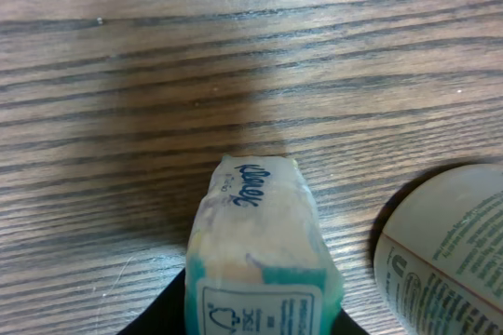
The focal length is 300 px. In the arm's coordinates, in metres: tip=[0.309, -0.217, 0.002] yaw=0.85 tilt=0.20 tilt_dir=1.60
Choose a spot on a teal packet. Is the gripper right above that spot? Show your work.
Teal packet: pixel (265, 283)
Where the gripper would land: (239, 255)
Gap right in the picture ≈ -0.001 m
Gap up in the picture ≈ 0.024 m (measured in the arm's xy plane; from this camera angle, the point appears below the landing spot)
Picture right, in the arm's axes = (cos(yaw), sin(yaw)) = (cos(0.85), sin(0.85)) = (0.660, 0.751)
Picture up, in the arm's axes = (-sin(yaw), cos(yaw)) = (-0.751, 0.660)
Move = gap right · picture right + gap up · picture up = -0.001 · (0.660, 0.751) + 0.024 · (-0.751, 0.660) = (-0.019, 0.015) m
Target = tip + move = (0.309, -0.217) + (-0.019, 0.015) = (0.290, -0.202) m
Distance to move = √((-0.019)² + 0.015²) = 0.024 m
Lined up (within 0.02 m)? 0.024 ≥ 0.02, so no
